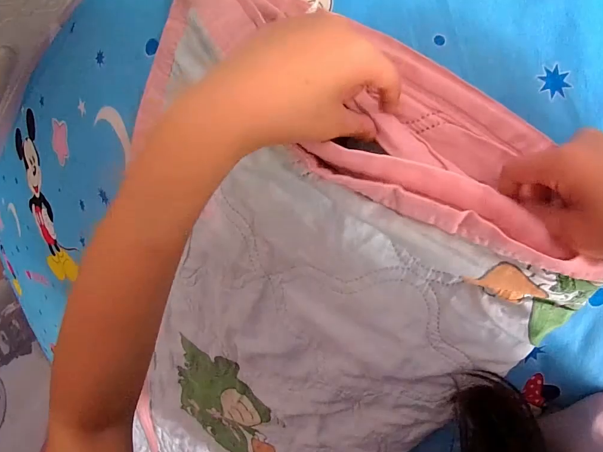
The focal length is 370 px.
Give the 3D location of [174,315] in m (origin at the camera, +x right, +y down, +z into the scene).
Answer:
(-0.163, 0.104, 0.431)

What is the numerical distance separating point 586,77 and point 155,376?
2.168 ft

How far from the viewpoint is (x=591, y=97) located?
0.589 ft

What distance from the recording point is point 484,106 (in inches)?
8.62

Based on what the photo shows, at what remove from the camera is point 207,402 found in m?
0.491

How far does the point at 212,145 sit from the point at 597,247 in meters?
0.197

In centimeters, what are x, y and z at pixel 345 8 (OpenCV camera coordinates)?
(2.1, -16.1, 23.7)

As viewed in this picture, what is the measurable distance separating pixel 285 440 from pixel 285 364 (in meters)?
0.169

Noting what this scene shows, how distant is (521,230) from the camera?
179 mm

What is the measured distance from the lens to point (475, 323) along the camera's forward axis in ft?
0.826

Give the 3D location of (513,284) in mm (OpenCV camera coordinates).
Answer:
(130, 35, 198)

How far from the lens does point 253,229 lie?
314 millimetres

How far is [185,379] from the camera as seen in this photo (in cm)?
49.8

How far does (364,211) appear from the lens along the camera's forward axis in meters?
0.229

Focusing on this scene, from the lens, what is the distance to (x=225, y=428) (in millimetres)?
509
